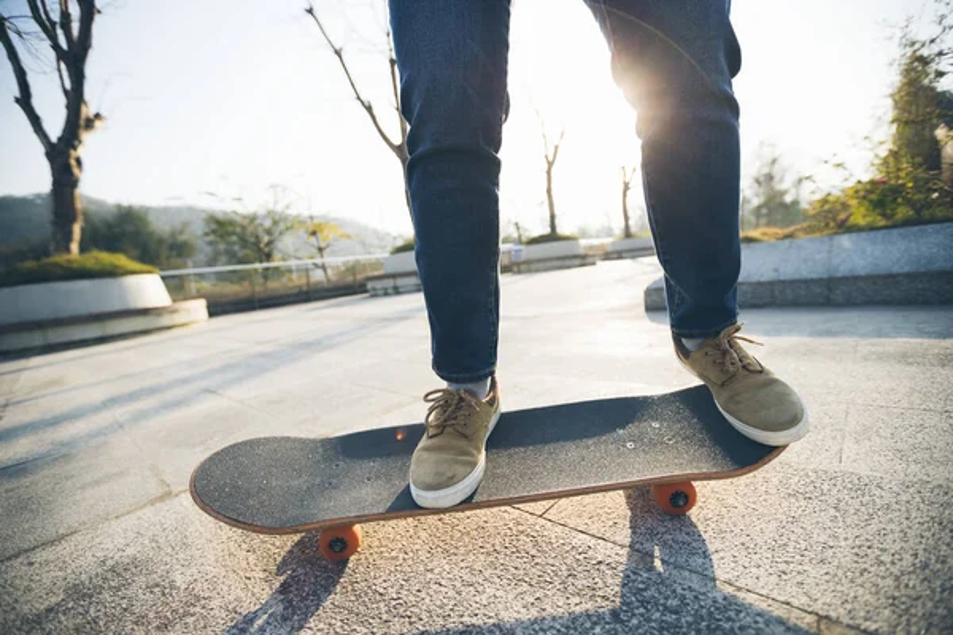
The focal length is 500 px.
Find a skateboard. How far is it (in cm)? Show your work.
Location: (509, 477)
Edges: (194, 496), (780, 448)
Apparent size = √((780 − 194)² + (496 − 448)²) = 588 px
Real size ≈ 79.2 cm
Depth = focal length × real size / apparent size = 500 × 79.2 / 588 = 67.3 cm
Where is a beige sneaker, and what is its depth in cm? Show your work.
Location: (747, 389)
Edges: (675, 337), (798, 438)
Apparent size = √((798 − 675)² + (438 − 337)²) = 159 px
Real size ≈ 20.8 cm
Depth = focal length × real size / apparent size = 500 × 20.8 / 159 = 65.4 cm
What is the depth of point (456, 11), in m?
0.676
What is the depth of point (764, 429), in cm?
62.8
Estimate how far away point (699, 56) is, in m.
0.675
